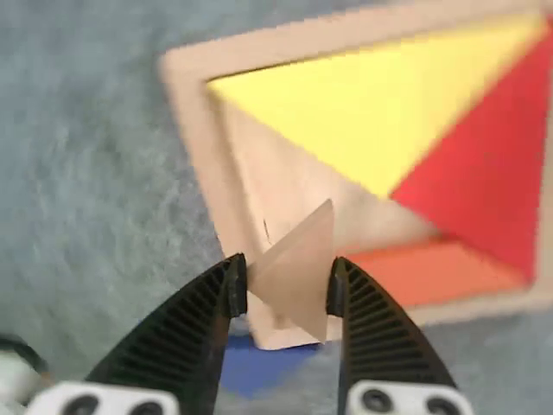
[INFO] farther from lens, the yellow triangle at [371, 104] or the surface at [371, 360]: The yellow triangle at [371, 104].
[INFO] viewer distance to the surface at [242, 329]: 18.3 centimetres.
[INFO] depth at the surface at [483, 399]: 20.6 centimetres.
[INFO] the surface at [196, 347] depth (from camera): 8.9 centimetres.
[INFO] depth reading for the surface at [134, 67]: 13.0 centimetres.
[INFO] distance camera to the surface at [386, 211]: 15.0 centimetres.
